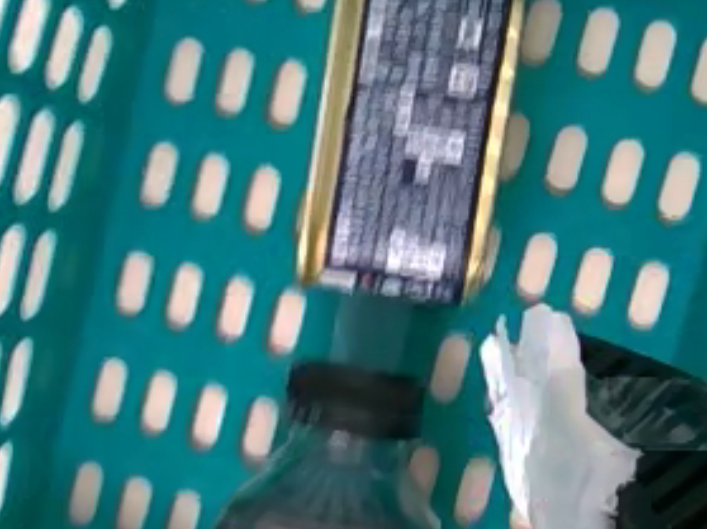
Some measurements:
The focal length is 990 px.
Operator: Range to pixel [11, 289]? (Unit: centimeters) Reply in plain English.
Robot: The estimated depth of pixel [11, 289] from the camera is 28.8 centimeters.
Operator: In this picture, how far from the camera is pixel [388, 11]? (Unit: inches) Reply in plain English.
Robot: The depth of pixel [388, 11] is 10.7 inches.
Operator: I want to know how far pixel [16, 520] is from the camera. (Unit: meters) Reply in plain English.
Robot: The camera is separated from pixel [16, 520] by 0.320 meters.
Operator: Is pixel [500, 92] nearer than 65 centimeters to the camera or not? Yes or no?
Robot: yes
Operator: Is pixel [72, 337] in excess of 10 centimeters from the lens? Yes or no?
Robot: yes
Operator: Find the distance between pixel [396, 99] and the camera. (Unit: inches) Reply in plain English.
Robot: Pixel [396, 99] sits 10.6 inches from the camera.
